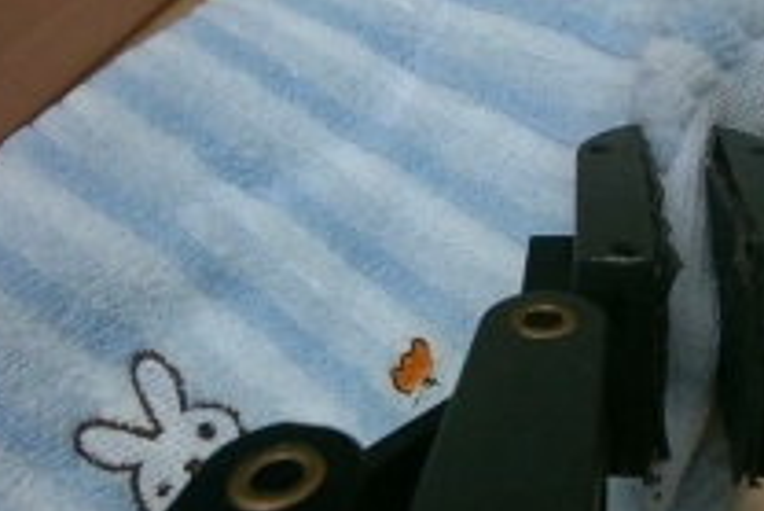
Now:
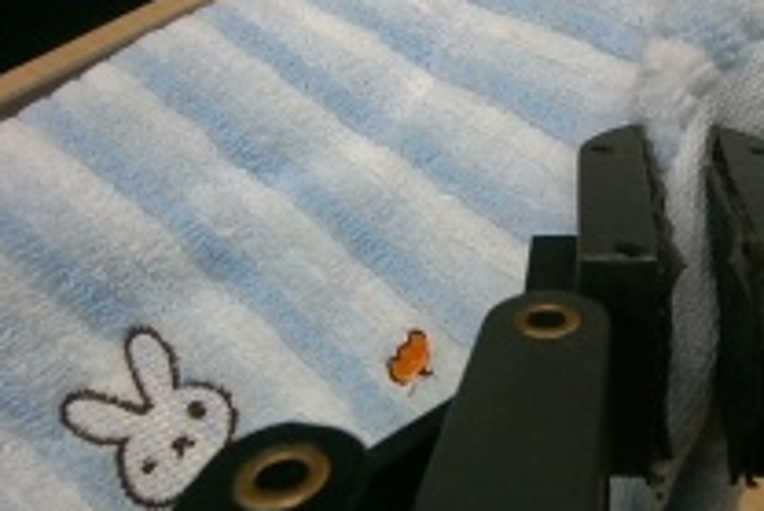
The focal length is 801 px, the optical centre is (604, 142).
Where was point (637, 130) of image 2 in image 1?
moved
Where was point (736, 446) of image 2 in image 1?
on the gripper
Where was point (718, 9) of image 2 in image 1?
moved
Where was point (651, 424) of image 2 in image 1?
on the gripper
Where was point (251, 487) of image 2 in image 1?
on the gripper
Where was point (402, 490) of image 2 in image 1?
on the gripper
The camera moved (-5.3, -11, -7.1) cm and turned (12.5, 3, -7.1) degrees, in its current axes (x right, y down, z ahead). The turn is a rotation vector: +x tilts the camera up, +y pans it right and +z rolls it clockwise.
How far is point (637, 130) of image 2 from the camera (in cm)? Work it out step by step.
Same point in image 1: it moved, so can't triangulate
Depth by eye ≈ 11.4 cm
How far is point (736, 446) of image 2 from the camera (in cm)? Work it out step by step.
Same point in image 1: it moves with the camera, so can't triangulate
Depth by eye ≈ 8.3 cm
